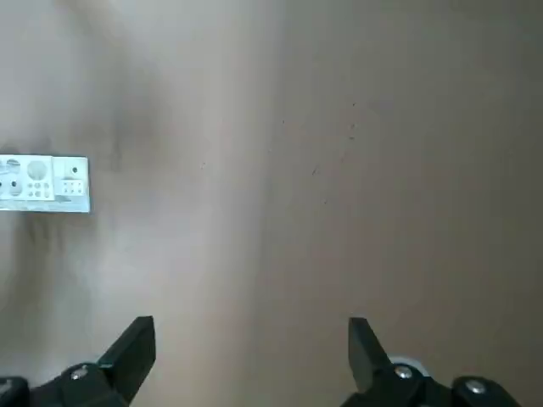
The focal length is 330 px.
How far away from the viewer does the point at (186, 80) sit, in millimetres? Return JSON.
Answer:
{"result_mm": 561}
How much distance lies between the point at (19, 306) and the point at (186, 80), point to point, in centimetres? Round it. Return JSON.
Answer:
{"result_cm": 53}
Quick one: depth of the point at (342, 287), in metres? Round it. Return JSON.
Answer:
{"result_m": 0.59}
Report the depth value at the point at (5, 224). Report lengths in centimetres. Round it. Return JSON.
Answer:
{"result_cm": 61}
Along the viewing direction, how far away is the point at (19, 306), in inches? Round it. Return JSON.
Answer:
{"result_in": 25}
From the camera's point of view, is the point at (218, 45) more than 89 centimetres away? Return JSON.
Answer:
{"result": false}
